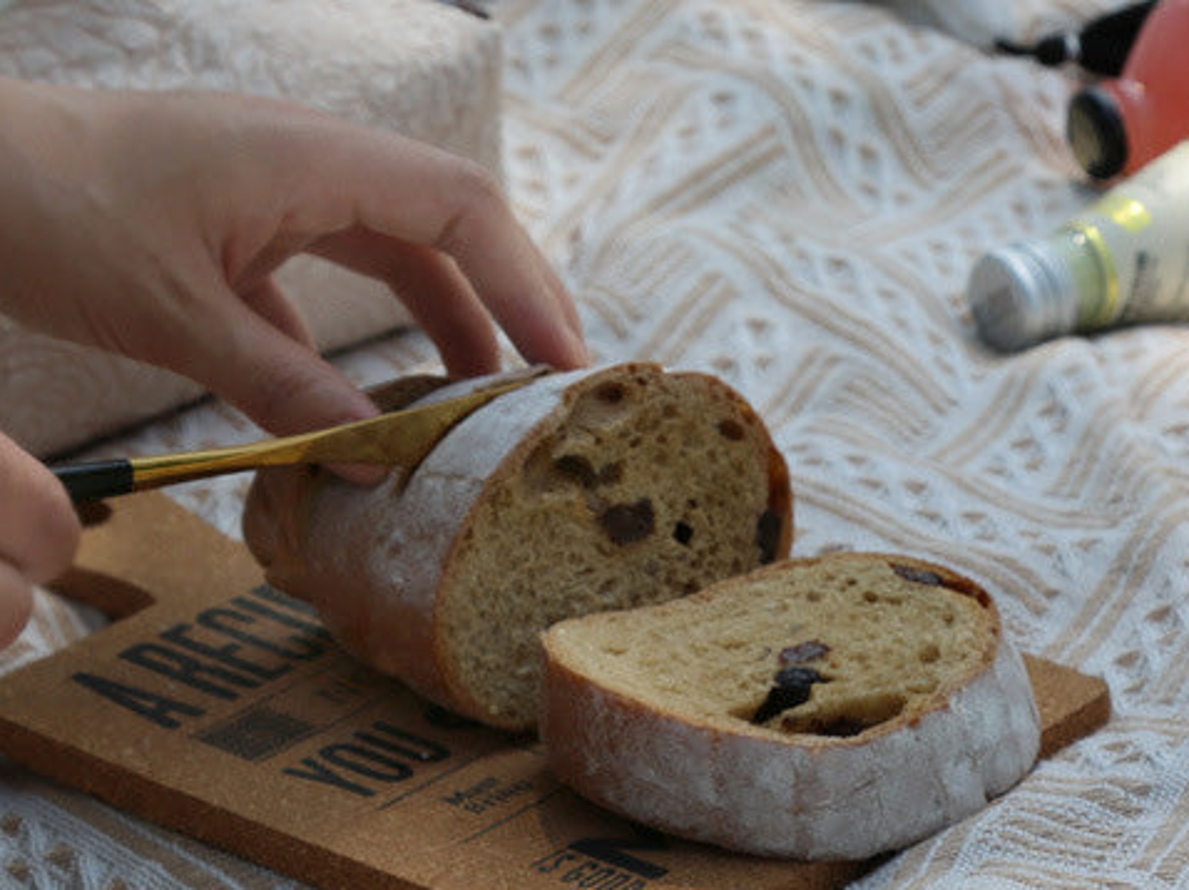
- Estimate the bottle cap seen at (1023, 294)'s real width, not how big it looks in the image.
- Maybe 0.034 m.
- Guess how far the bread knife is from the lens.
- It's roughly 0.953 m from the lens.
